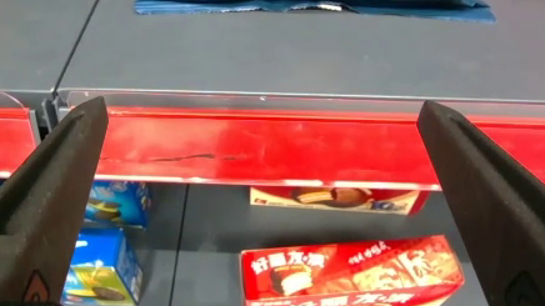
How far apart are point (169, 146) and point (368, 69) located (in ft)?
0.375

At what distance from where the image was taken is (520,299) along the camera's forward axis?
0.284 ft

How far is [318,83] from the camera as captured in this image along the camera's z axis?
0.216 m

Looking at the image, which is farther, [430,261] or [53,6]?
[430,261]

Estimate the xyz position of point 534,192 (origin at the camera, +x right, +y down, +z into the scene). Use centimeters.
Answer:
(5.5, 0.8, 9.2)

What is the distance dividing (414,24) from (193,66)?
0.448 feet

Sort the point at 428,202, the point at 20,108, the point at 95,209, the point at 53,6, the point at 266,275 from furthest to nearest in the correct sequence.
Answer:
1. the point at 428,202
2. the point at 95,209
3. the point at 266,275
4. the point at 53,6
5. the point at 20,108

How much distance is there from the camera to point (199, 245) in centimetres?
58.8

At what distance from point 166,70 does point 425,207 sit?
532 millimetres

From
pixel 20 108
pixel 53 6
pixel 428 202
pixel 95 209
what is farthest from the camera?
pixel 428 202

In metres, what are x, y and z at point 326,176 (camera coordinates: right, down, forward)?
(0.028, 0.012, 0.222)

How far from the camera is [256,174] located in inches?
8.70

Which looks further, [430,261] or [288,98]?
[430,261]

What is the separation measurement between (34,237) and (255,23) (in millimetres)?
197

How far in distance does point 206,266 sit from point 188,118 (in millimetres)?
411

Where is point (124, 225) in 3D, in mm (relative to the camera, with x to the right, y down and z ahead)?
(-217, 106, 589)

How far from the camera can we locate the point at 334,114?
20.6cm

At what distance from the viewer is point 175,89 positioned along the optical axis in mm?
206

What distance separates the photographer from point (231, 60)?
0.729ft

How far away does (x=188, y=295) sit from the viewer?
0.550 m

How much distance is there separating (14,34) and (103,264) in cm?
29.5

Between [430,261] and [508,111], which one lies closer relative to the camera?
[508,111]

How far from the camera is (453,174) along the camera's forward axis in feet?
0.362
